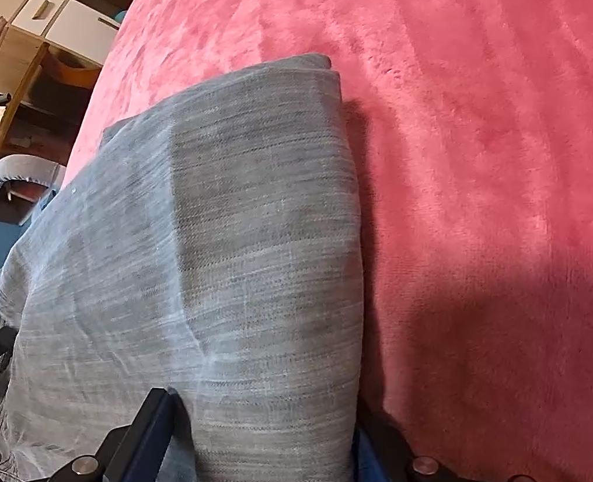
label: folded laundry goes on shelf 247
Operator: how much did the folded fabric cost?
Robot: can't tell from the photo
Operator: Depth estimate for the spot located at 203,271, please. Use cm. A rough figure will do.
Robot: 10cm or so.
Operator: How much distance separates the camera from the point at 66,384? Use cm. A rough figure will do.
Robot: Roughly 14cm.
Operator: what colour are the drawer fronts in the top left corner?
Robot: white
Operator: Is the point at 308,30 less than 20cm from the camera? Answer yes or no.
Robot: Yes.
Operator: Along the viewing direction, how far away is the bed located at 525,154? Use cm. A rough figure will do.
Robot: 9cm.
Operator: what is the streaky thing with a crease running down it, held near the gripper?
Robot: it's a folded piece of cloth, maybe a garment.
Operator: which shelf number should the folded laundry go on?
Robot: it should go on shelf 247.
